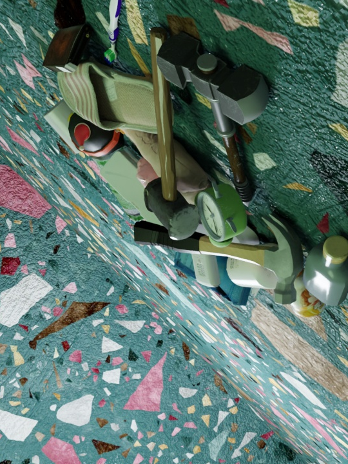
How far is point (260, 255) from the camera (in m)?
0.955
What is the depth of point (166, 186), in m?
0.803
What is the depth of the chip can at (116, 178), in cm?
127.1
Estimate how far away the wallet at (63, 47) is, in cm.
92.3
